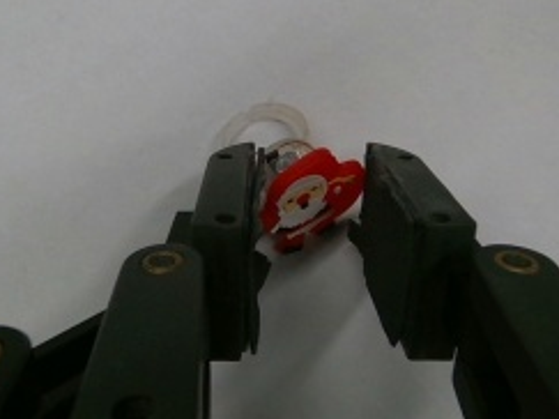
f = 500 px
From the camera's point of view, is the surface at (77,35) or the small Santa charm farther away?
The surface at (77,35).
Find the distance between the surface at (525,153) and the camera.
12.2 cm.
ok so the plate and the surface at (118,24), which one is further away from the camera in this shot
Can't see any plate.
